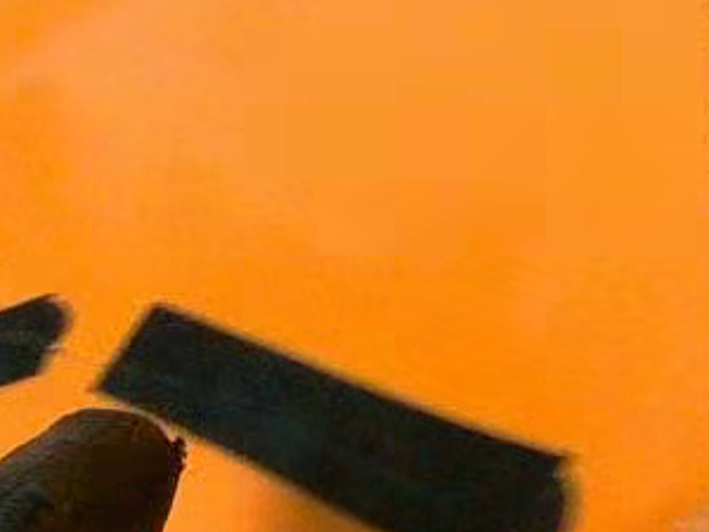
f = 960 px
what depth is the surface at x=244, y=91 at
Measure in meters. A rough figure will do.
0.17 m
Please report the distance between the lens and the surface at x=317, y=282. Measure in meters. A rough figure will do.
0.14 m
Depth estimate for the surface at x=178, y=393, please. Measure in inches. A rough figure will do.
6 in
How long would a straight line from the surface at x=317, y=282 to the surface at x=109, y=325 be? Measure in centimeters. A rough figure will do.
4 cm
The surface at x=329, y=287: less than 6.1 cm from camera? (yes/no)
no
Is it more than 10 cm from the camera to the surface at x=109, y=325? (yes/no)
yes
